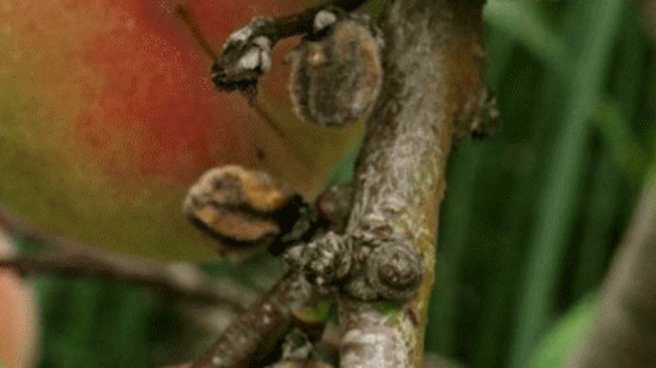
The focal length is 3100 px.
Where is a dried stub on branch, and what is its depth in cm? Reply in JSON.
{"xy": [242, 209], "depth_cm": 30.8}
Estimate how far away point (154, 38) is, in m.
0.34
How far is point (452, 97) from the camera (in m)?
0.31
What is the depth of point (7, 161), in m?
0.35
